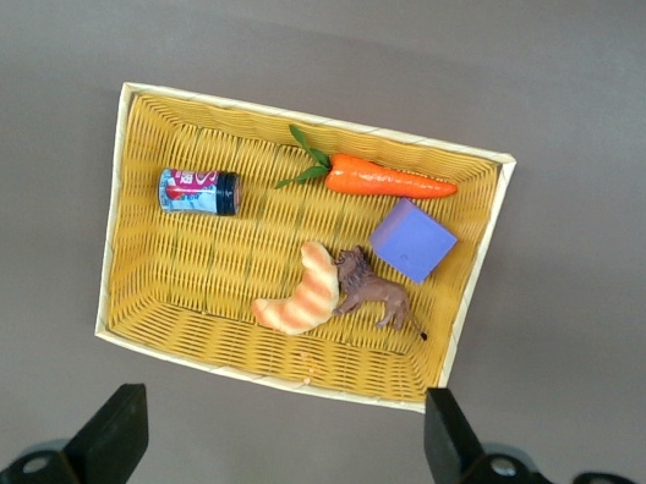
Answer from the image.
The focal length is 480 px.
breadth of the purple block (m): 0.072
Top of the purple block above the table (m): 0.061
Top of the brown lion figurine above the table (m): 0.032
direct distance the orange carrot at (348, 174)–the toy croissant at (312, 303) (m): 0.149
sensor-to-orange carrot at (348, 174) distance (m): 0.491
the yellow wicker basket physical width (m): 0.383
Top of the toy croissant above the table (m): 0.036
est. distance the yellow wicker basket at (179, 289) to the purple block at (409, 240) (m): 0.279
